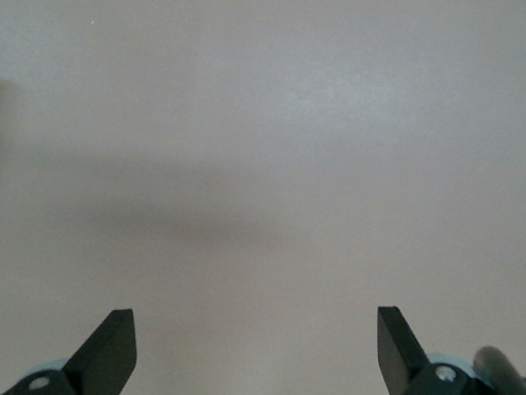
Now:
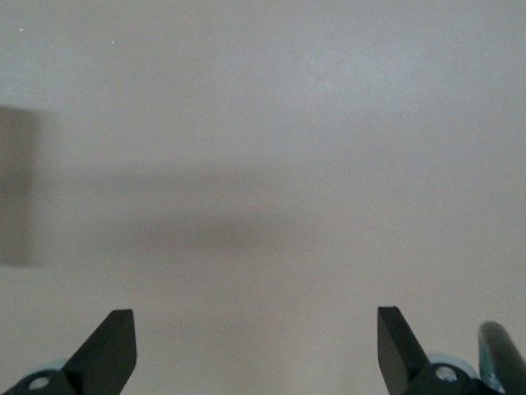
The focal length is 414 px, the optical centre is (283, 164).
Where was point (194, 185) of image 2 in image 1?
[154, 183]
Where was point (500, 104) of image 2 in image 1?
[473, 150]
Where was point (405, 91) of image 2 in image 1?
[382, 121]
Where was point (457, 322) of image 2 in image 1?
hidden
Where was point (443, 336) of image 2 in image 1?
hidden
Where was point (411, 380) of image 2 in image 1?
on the gripper
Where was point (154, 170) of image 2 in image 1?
[115, 162]
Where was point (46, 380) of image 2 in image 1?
on the gripper
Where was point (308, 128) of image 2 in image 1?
[280, 143]
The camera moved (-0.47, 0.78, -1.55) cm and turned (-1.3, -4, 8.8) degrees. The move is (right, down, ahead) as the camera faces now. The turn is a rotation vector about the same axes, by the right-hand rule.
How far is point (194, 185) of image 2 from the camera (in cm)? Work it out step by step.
In image 1: (154, 183)
Lens distortion: small
Without the rotation = (154, 183) rotated by (1.3, 4, -8.8) degrees = (189, 190)
Disparity in x = 189 - 194 = -5 px, too small to triangulate
Estimated depth ~ 64.2 cm
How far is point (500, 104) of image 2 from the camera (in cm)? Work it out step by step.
In image 1: (473, 150)
Lens distortion: small
Without the rotation = (473, 150) rotated by (1.3, 4, -8.8) degrees = (504, 108)
Disparity in x = 504 - 500 = 4 px, too small to triangulate
Estimated depth ~ 61.4 cm
